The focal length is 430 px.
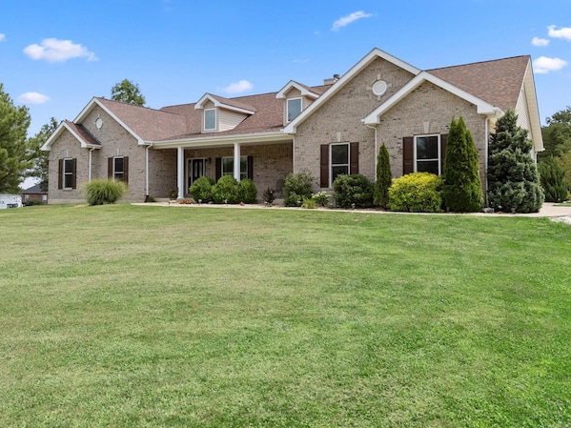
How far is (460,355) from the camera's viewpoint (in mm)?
3704

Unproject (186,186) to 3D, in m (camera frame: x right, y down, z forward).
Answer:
(-5.85, -1.63, 25.25)

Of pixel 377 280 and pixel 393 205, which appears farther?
pixel 393 205

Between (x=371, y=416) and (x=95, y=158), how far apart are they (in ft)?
84.5

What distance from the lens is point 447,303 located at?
5.03 metres

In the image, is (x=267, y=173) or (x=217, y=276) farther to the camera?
(x=267, y=173)

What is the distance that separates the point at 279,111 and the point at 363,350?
21564 millimetres

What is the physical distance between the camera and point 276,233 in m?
10.5

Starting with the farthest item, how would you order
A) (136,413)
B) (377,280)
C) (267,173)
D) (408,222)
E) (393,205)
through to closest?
(267,173) > (393,205) > (408,222) > (377,280) > (136,413)

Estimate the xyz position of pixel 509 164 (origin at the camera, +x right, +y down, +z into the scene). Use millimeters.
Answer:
(7636, -1691, 14780)

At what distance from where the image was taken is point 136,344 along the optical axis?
12.6ft

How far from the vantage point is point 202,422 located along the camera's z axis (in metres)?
2.72

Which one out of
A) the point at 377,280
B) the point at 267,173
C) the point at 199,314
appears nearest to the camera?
the point at 199,314

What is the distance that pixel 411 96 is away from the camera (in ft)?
53.8

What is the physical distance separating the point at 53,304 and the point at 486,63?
1997 centimetres

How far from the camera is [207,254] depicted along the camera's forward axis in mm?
7886

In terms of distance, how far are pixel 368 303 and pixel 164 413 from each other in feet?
9.29

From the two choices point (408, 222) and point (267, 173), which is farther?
point (267, 173)

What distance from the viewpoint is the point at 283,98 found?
71.3 ft

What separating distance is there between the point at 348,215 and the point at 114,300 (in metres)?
9.51

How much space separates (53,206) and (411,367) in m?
23.9

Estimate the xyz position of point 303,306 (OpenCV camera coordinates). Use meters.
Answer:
(0.21, 1.05, 4.89)

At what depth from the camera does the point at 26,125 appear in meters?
33.5
